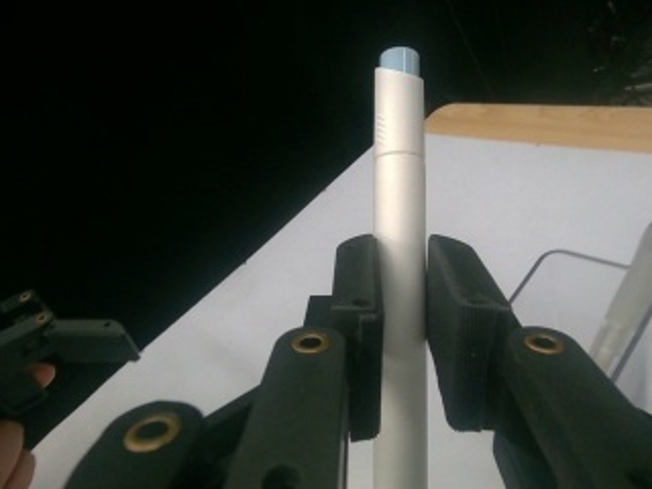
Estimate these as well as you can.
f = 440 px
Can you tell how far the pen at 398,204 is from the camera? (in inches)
3.5 in
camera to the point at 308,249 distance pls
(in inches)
17.3 in
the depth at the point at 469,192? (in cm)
39.9 cm
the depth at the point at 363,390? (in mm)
71 mm
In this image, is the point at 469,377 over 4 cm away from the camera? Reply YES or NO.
YES
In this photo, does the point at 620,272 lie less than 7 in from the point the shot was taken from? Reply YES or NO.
NO
